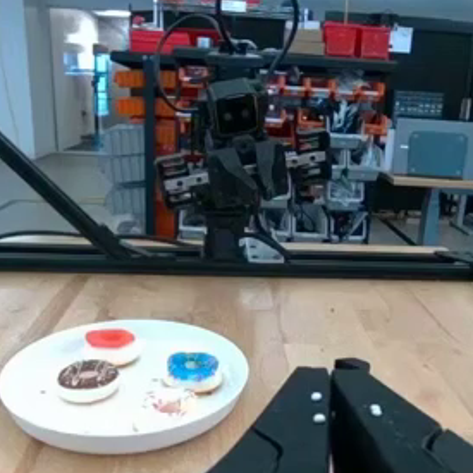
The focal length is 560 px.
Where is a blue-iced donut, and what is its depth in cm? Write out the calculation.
Position in the image: (191, 367)
Edges: (167, 373), (219, 373)
Size in pixels = 219 - 167 = 52 px
True size: about 4.1 cm
Depth = focal length * true size / size in pixels = 560 * 4.1 / 52 = 44.2 cm
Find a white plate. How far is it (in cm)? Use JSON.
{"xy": [107, 427], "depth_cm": 37.6}
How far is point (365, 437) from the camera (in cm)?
7.2
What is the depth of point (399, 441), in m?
0.069
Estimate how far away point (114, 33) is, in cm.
455.1
